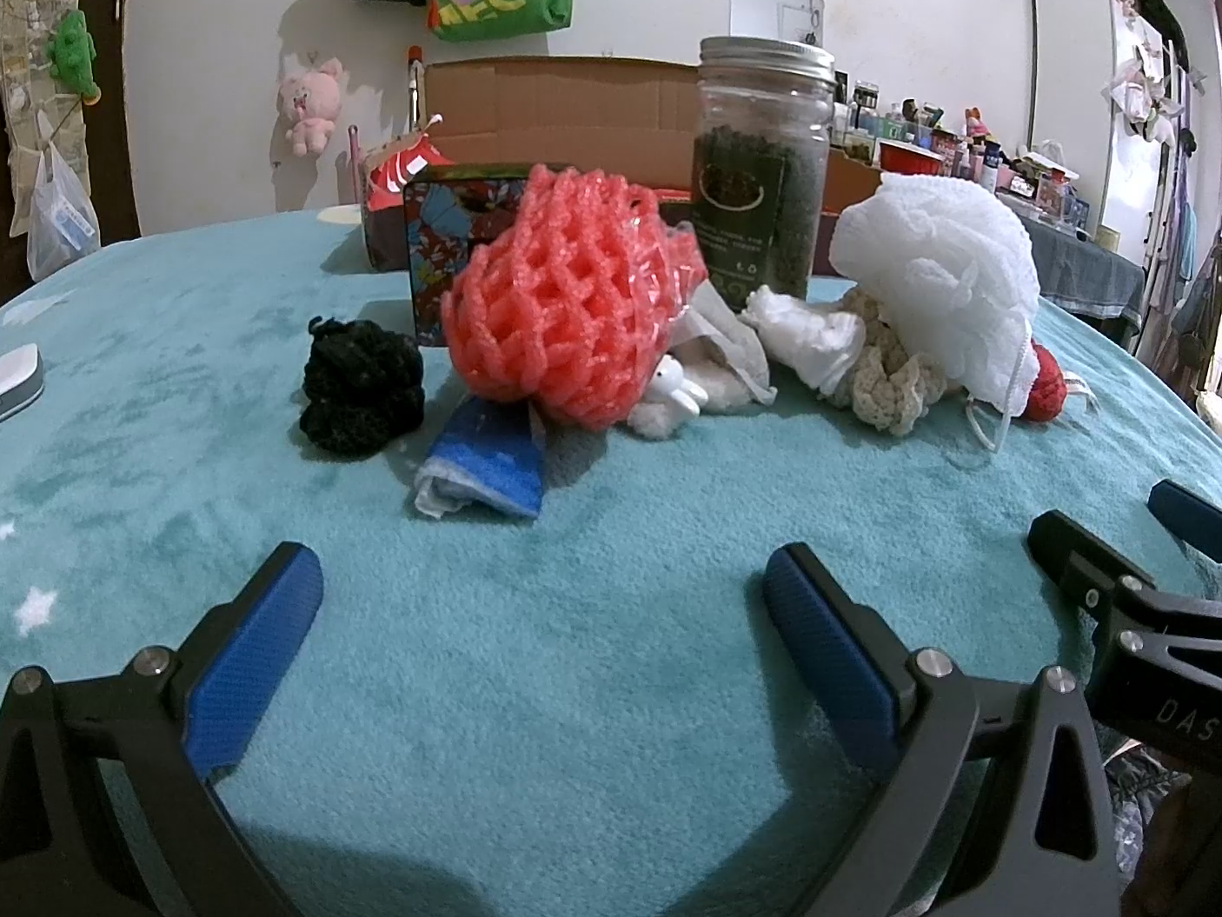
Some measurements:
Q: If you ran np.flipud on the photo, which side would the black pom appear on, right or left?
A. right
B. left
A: B.
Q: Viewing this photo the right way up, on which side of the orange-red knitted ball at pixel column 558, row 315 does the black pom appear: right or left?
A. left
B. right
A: A.
